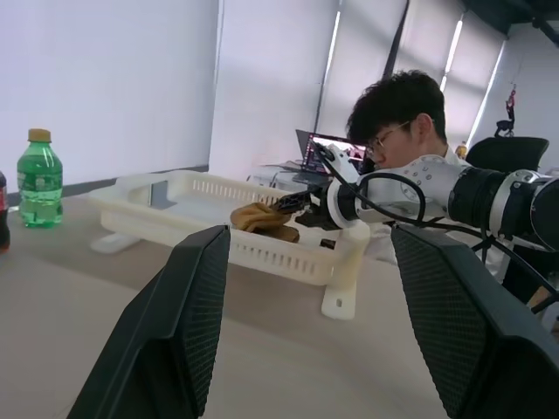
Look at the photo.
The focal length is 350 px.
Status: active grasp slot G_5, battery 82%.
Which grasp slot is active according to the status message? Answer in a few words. Grasp slot G_5
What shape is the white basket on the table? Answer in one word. Rectangular
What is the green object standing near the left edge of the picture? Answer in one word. Bottle
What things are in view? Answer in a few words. Bottles, white basket, brown cloth, robot arm, laptop, person, chair
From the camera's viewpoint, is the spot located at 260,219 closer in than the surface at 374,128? Yep
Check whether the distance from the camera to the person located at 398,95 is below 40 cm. Nope
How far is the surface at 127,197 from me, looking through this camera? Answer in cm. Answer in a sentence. The distance between the lens and the surface at 127,197 is 49.6 cm.
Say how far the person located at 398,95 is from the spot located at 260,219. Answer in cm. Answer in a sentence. The straight-line distance between the person located at 398,95 and the spot located at 260,219 is 58.1 cm.
